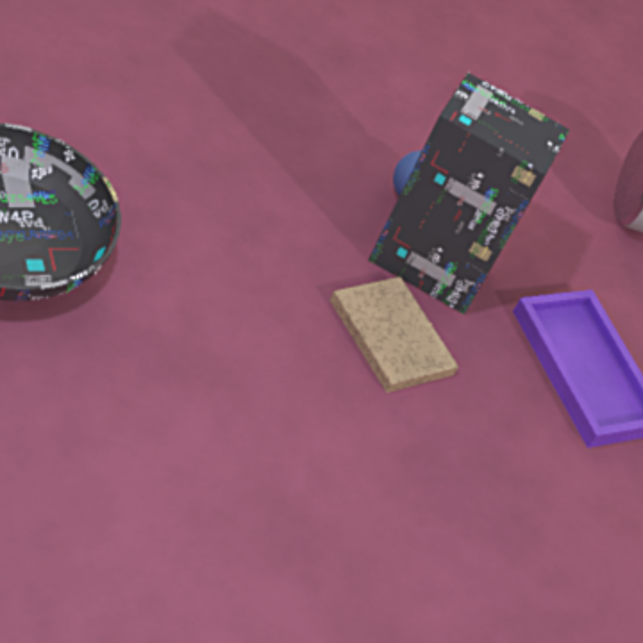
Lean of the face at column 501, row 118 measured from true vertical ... 90 deg
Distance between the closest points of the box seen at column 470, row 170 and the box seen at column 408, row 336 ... 8 millimetres
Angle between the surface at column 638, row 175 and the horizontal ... 90 deg
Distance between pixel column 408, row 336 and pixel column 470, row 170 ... 123 millimetres
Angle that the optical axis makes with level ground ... 46 deg
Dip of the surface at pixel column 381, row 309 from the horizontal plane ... 0 deg
